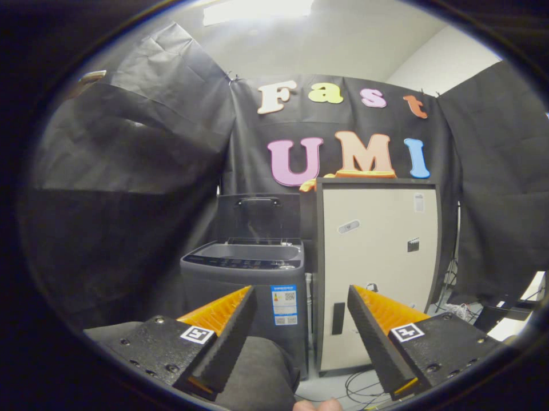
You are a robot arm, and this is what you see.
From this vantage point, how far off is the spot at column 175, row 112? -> Approximately 0.581 m.
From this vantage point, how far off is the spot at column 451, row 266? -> Approximately 0.772 m.
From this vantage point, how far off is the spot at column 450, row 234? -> Approximately 0.772 m.
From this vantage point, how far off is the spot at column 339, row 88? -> Approximately 0.945 m.
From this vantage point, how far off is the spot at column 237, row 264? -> Approximately 0.481 m.
